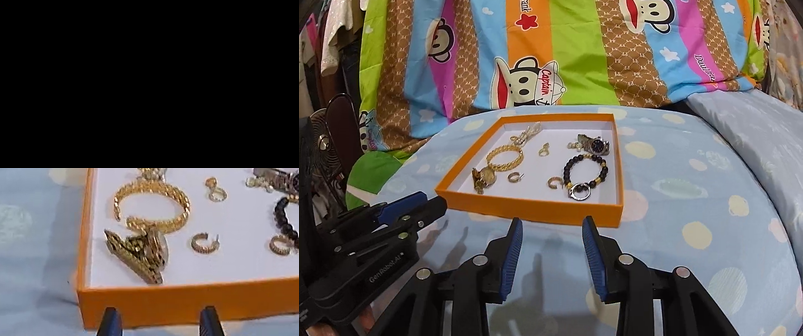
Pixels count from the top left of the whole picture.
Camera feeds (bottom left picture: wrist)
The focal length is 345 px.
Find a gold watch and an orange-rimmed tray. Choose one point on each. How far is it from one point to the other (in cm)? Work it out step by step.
Gold watch: at (140, 252), depth ≈ 20.7 cm
Orange-rimmed tray: at (243, 297), depth ≈ 16.9 cm
Gap across the image ≈ 5.8 cm
Depth gap = 20.7 - 16.9 = 3.8 cm
Distance = √(gap across the image² + depth gap²) = √(5.8² + 3.8²) = 6.9 cm
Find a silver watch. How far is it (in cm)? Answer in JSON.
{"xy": [288, 179], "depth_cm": 28.7}
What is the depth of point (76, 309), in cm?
18.4
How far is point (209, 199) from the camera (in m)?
0.275
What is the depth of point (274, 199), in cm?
28.2
